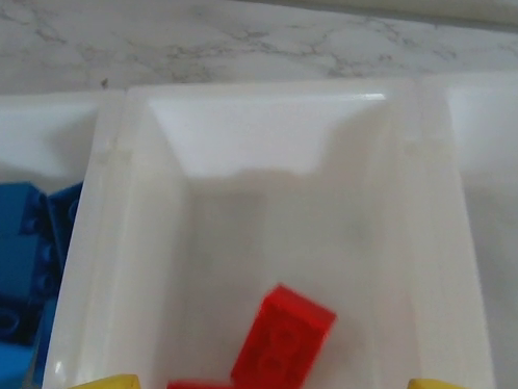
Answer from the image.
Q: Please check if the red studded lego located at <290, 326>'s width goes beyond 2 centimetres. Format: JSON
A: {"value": true}
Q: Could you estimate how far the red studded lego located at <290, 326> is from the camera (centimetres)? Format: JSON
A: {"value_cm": 18.2}
